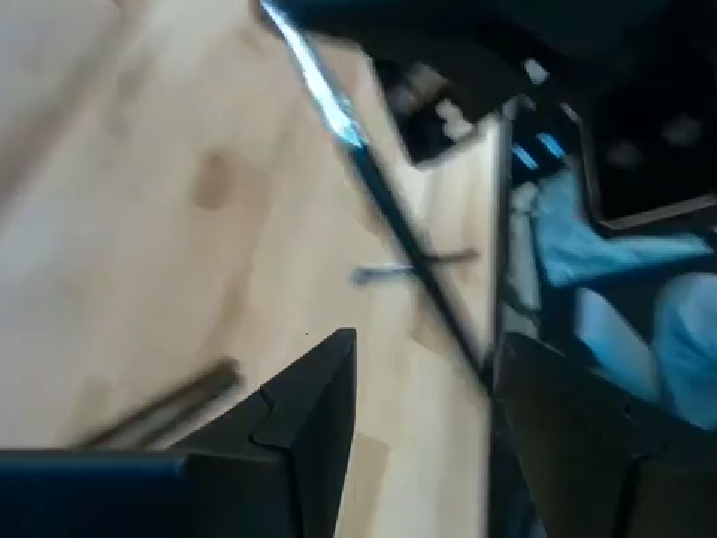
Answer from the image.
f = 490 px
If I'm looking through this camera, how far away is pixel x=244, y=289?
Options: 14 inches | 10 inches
10 inches

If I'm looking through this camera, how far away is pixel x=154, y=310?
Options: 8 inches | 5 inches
8 inches

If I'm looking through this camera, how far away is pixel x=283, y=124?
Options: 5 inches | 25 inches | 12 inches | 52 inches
12 inches

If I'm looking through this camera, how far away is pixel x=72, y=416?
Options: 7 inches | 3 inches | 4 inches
7 inches

